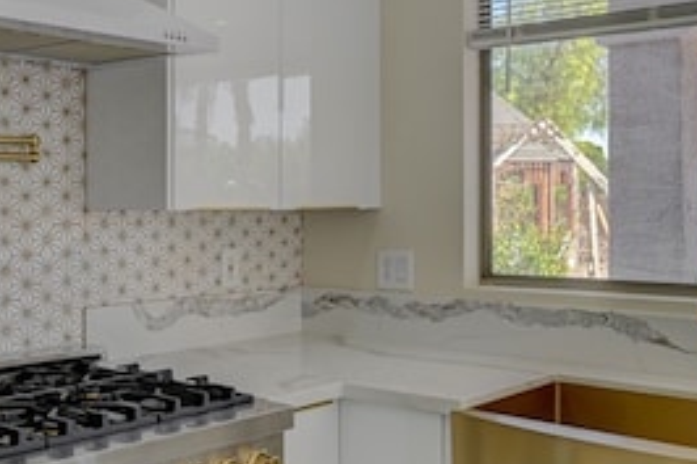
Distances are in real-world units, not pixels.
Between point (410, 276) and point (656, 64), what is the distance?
2.99ft

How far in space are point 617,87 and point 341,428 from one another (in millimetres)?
1211

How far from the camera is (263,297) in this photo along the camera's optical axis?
10.3ft

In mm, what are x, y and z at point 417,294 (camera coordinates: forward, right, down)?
(3057, 201, 190)

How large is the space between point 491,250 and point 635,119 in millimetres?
559

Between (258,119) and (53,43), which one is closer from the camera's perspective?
(53,43)

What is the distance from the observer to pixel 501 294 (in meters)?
2.92

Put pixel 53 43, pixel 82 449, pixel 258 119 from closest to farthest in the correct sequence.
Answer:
pixel 82 449 < pixel 53 43 < pixel 258 119

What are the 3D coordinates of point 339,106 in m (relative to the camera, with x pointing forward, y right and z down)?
(2.92, -0.03, -0.37)

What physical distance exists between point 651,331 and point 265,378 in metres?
1.00

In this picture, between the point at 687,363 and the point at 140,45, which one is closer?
the point at 140,45

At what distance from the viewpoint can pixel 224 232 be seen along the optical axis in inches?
118

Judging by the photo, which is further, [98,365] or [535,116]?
[535,116]

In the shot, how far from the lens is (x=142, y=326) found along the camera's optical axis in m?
2.72

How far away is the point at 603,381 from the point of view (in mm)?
2590

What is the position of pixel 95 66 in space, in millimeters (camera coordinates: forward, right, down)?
(2500, -666, -436)

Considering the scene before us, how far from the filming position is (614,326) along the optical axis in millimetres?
2728

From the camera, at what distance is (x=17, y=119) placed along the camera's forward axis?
2.36 meters

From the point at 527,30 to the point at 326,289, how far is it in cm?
103

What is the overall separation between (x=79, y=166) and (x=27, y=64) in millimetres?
310

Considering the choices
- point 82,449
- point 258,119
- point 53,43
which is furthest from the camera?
point 258,119

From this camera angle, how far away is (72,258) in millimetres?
2513

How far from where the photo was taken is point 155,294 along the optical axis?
9.09ft
